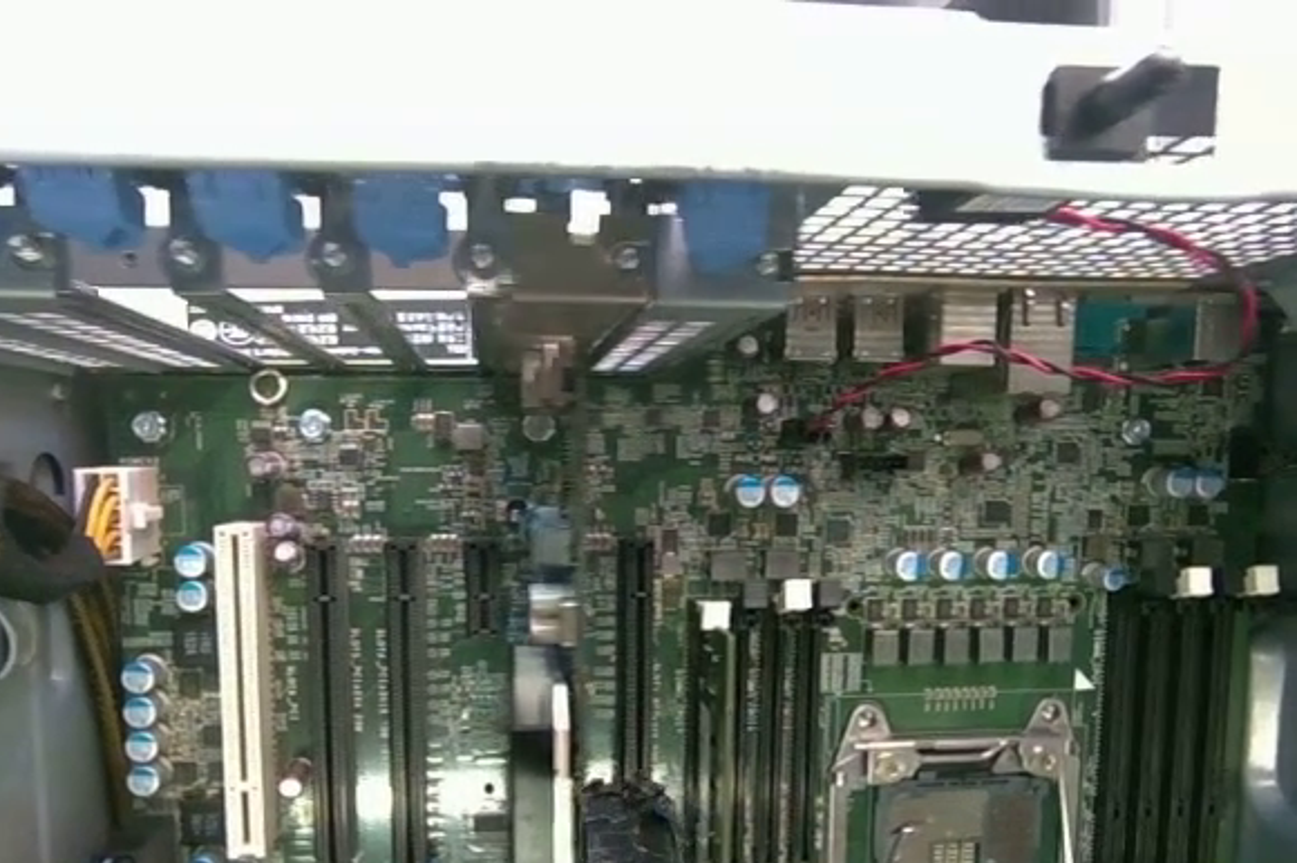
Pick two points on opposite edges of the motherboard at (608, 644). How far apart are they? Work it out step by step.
Physical size ~ 27.3 cm
Edge pixels: (125, 644), (1105, 646)
Size in pixels = sqrt((1105 - 125)**2 + (646 - 644)**2) = 980 px
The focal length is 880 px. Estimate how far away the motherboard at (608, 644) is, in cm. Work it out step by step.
Distance from the camera = focal length * physical size / size in pixels = 880 * 27.3 / 980 = 24.5 cm
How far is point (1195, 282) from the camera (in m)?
0.210
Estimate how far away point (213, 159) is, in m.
0.082
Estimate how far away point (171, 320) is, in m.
0.154
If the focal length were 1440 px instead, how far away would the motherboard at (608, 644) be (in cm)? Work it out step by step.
Distance from the camera = focal length * physical size / size in pixels = 1440 * 27.3 / 980 = 40.1 cm
